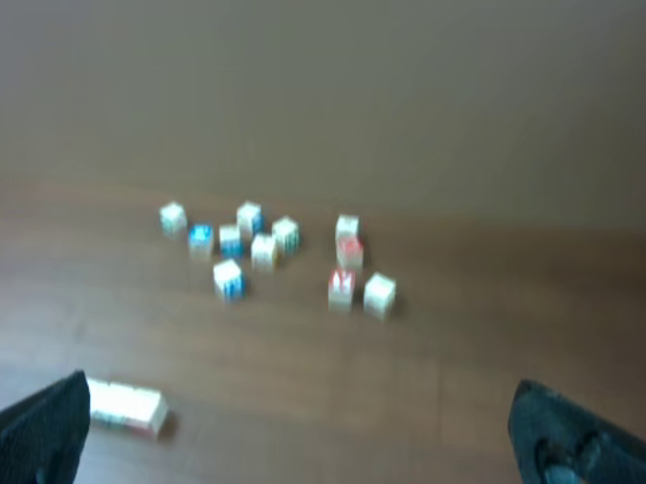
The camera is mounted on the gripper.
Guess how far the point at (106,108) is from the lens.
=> 69.4 cm
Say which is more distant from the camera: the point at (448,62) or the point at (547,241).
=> the point at (547,241)
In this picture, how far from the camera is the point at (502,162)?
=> 64.7 cm
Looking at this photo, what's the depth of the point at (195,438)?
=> 43.3 cm
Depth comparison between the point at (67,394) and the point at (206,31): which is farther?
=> the point at (206,31)
